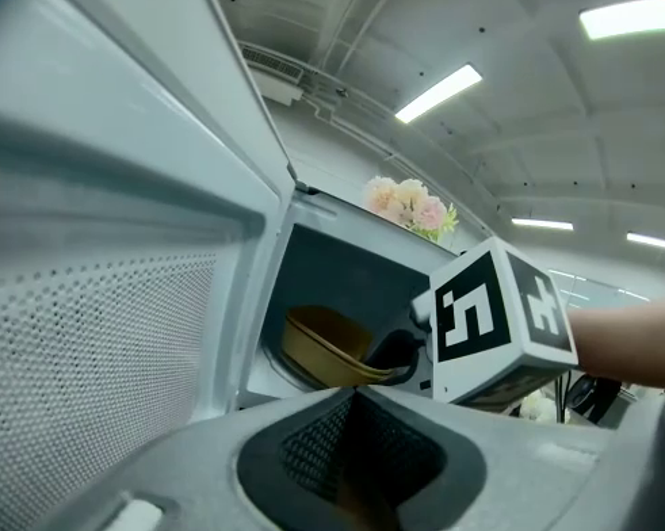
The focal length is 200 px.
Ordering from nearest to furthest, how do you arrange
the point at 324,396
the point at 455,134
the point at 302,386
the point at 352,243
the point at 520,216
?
the point at 324,396
the point at 352,243
the point at 302,386
the point at 455,134
the point at 520,216

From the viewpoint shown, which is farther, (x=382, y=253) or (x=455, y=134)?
(x=455, y=134)

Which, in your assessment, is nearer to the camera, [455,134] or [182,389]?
[182,389]

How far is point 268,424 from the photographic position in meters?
0.063

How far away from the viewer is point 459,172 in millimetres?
3274

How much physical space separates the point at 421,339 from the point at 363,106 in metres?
3.443

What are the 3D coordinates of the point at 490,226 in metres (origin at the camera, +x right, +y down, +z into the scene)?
(3.369, -0.917, 3.636)

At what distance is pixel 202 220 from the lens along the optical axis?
81 millimetres

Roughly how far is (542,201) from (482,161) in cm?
142.2

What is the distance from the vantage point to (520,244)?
3.481 metres

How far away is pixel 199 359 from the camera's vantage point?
110 millimetres

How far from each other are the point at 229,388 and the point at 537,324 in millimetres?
211

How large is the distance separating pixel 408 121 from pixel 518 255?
2911mm

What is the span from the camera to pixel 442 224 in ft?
0.819

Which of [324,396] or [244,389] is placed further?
[244,389]

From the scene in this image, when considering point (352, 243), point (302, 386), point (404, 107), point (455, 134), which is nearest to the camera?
point (352, 243)

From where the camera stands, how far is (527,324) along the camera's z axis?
0.063m

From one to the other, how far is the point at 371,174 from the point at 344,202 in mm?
3578

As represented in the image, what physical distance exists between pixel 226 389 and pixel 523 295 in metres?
0.207

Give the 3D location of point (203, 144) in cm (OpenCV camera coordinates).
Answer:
(-3.6, -3.4, 5.0)

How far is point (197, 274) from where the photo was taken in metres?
0.090

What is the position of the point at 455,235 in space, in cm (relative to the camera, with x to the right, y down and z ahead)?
(262.9, -71.0, 393.2)

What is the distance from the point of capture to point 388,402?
0.253 feet
